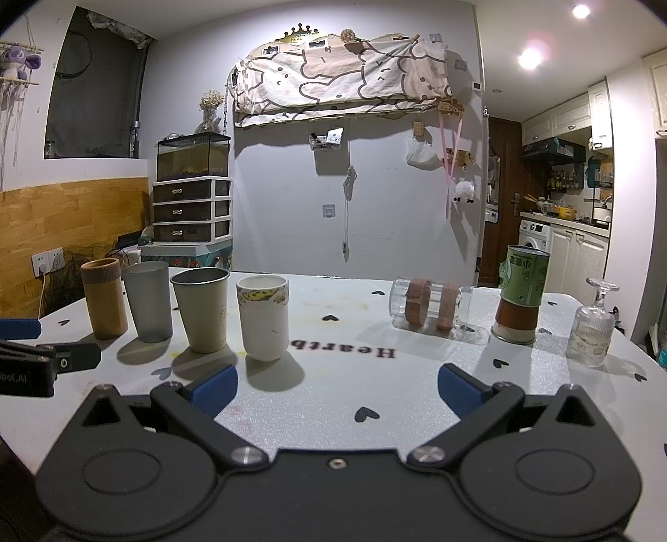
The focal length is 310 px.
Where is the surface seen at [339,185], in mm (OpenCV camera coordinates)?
(-5, -445, 1279)

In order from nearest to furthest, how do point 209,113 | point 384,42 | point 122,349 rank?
point 122,349 → point 384,42 → point 209,113

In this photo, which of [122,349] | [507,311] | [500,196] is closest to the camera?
[122,349]

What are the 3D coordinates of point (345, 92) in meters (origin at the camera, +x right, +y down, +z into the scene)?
(0.018, -0.825, 1.112)

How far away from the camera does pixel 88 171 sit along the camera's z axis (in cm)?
98.3

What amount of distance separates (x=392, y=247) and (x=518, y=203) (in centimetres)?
251.4

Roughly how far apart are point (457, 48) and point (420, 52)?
190mm

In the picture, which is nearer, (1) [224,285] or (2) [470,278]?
(1) [224,285]

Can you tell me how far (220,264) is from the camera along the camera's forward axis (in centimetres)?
133.9

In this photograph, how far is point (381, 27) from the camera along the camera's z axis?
40.02 inches

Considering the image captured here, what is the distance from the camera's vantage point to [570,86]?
144.1 cm

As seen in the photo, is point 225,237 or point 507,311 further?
point 225,237

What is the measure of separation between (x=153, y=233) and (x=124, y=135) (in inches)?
24.72

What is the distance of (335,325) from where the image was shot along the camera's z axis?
502mm

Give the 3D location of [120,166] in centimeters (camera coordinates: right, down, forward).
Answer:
(-111.7, -61.9, 118.5)

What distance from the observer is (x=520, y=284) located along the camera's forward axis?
0.413m

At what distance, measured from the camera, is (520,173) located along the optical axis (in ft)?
9.425

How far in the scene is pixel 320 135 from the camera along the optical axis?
1.215m

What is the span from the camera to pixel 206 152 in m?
1.137

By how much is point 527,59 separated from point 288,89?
63.27 inches

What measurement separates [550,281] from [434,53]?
2.065 meters

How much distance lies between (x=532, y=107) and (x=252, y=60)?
253.2 cm
